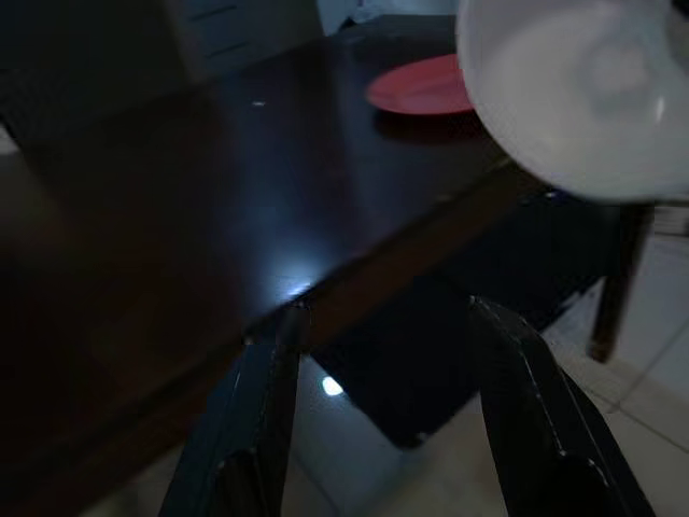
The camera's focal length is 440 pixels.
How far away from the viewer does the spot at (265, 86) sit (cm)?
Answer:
Close to 83.7 cm.
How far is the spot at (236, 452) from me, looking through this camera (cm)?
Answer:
Maybe 6.6 cm.
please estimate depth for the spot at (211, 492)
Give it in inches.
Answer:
2.4 in or so.
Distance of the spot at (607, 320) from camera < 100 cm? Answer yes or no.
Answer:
yes
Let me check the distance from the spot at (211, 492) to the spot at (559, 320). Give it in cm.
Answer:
108.4 cm or so.
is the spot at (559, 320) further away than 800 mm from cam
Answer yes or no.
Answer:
yes
